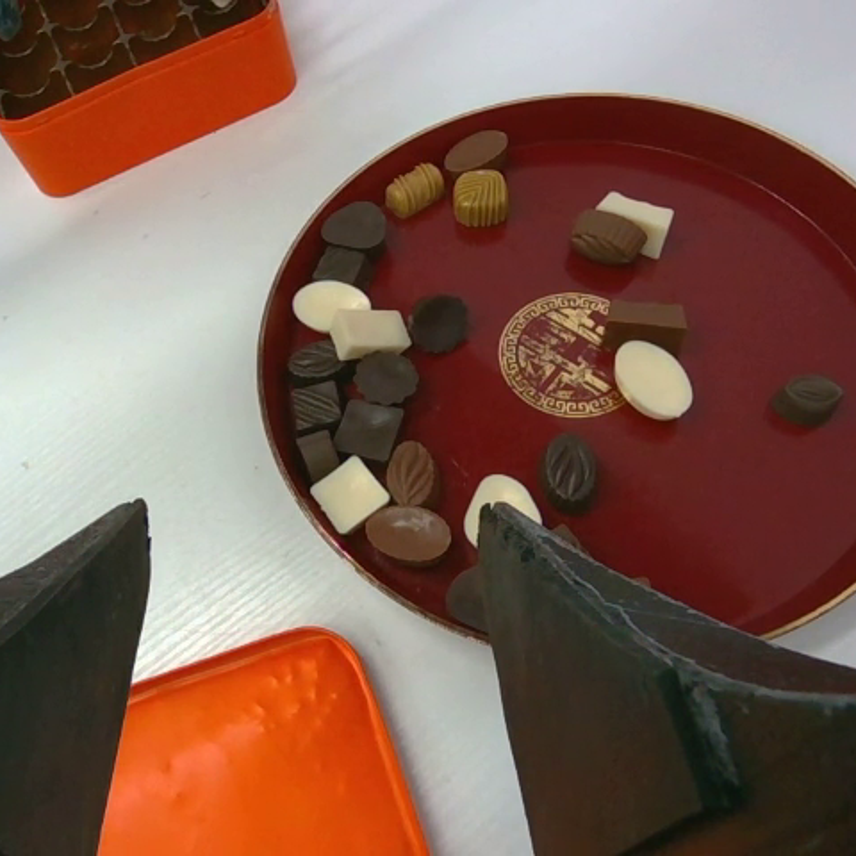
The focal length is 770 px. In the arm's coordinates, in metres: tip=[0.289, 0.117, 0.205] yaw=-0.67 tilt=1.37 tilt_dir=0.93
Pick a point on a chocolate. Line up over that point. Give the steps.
Chocolate: pixel (371, 423)
Going straight down, the gripper lands at: (394, 685)
Error right in the image: about -0.003 m
Error up in the image: about 0.112 m
Image right, in the arm's axes = (cos(yaw), sin(yaw)) = (cos(-0.67), sin(-0.67)) = (0.784, -0.621)
Image up, in the arm's axes = (-sin(yaw), cos(yaw)) = (0.621, 0.784)
Move = error right * image right + error up * image up = -0.003 * (0.784, -0.621) + 0.112 * (0.621, 0.784) = (0.067, 0.090) m
Goal = tip + move = (0.289, 0.117) + (0.067, 0.090) = (0.356, 0.207) m
Length of the move = sqrt(0.067^2 + 0.090^2) = 0.112 m
Lined up before moving (within 0.02 m)? 0.112 >= 0.02, so no
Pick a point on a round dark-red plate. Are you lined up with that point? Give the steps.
Round dark-red plate: pixel (755, 509)
Going straight down, the gripper lands at: (394, 685)
Error right in the image: about 0.156 m
Error up in the image: about 0.066 m
Image right, in the arm's axes = (cos(yaw), sin(yaw)) = (cos(-0.67), sin(-0.67)) = (0.784, -0.621)
Image up, in the arm's axes = (-sin(yaw), cos(yaw)) = (0.621, 0.784)
Move = error right * image right + error up * image up = 0.156 * (0.784, -0.621) + 0.066 * (0.621, 0.784) = (0.163, -0.045) m
Goal = tip + move = (0.289, 0.117) + (0.163, -0.045) = (0.452, 0.072) m
Length of the move = sqrt(0.163^2 + (-0.045)^2) = 0.169 m
Lined up (within 0.02 m)? 0.169 >= 0.02, so no
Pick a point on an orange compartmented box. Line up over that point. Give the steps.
Orange compartmented box: pixel (120, 75)
Going straight down, the gripper lands at: (394, 685)
Error right in the image: about -0.136 m
Error up in the image: about 0.330 m
Image right, in the arm's axes = (cos(yaw), sin(yaw)) = (cos(-0.67), sin(-0.67)) = (0.784, -0.621)
Image up, in the arm's axes = (-sin(yaw), cos(yaw)) = (0.621, 0.784)
Move = error right * image right + error up * image up = -0.136 * (0.784, -0.621) + 0.330 * (0.621, 0.784) = (0.098, 0.343) m
Goal = tip + move = (0.289, 0.117) + (0.098, 0.343) = (0.387, 0.460) m
Length of the move = sqrt(0.098^2 + 0.343^2) = 0.357 m
Lined up before moving (within 0.02 m)? 0.357 >= 0.02, so no
